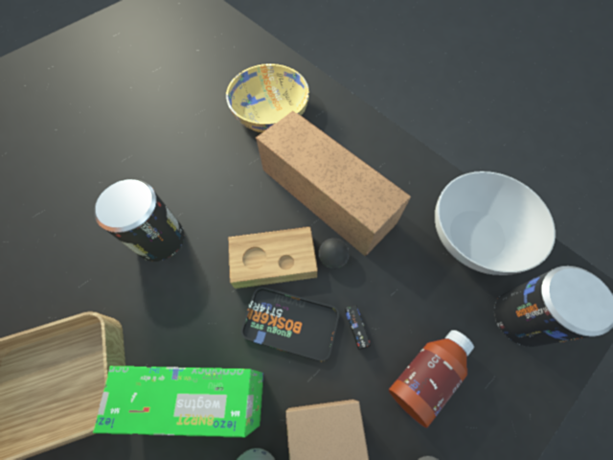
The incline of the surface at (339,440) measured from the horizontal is 0°.
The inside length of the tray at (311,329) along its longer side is 0.115 meters.
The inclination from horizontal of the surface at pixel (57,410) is 0°.
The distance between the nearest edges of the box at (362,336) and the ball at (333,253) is 0.055 meters.
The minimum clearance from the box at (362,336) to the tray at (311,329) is 0.010 meters.
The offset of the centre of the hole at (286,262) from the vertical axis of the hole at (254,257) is 0.044 meters.
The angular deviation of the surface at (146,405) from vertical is 90°.
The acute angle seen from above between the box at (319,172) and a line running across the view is 44°.
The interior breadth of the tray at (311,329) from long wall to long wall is 0.067 meters.
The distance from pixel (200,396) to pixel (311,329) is 0.164 meters.
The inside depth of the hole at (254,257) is 0.005 meters.
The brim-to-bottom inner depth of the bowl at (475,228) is 0.052 meters.
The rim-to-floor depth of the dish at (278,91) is 0.042 meters.
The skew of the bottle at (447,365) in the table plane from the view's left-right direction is 44°.
